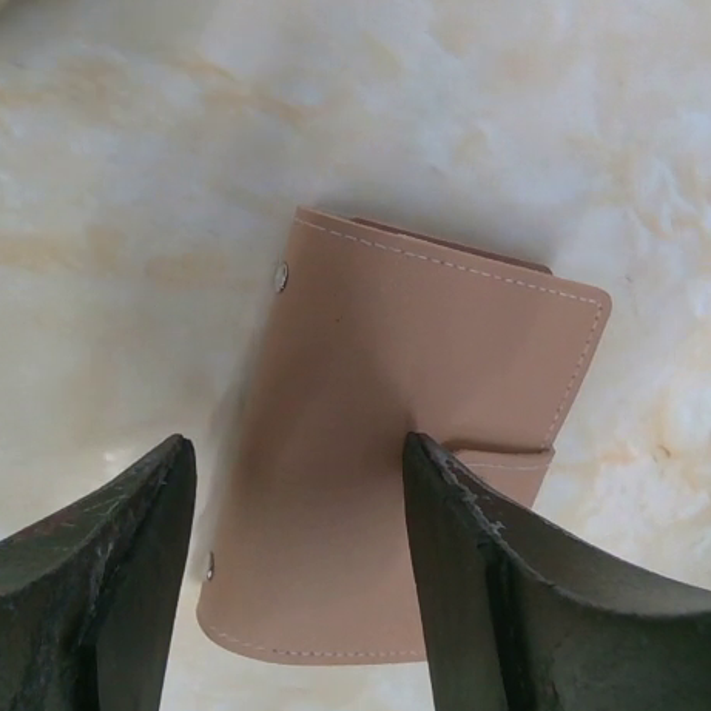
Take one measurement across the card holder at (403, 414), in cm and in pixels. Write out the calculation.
True size ≈ 10.8 cm
Edge pixels: (333, 665), (456, 245)
Apparent size = √((456 - 333)² + (665 - 245)²) = 438 px
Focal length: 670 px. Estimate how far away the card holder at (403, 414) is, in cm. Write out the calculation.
Depth = focal length · true size / apparent size = 670 · 10.8 / 438 = 16.5 cm
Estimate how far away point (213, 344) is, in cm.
15.6
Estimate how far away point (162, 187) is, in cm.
14.1
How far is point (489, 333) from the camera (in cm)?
15.4
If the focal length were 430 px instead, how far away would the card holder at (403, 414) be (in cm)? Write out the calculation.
Depth = focal length · true size / apparent size = 430 · 10.8 / 438 = 10.6 cm
